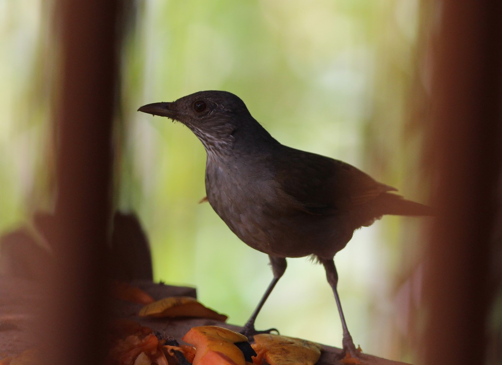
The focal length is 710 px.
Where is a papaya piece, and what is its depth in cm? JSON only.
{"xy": [180, 309], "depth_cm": 43.3}
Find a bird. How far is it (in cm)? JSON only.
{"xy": [280, 190], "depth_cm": 42.8}
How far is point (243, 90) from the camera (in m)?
0.510
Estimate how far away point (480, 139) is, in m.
0.258
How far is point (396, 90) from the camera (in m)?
0.317
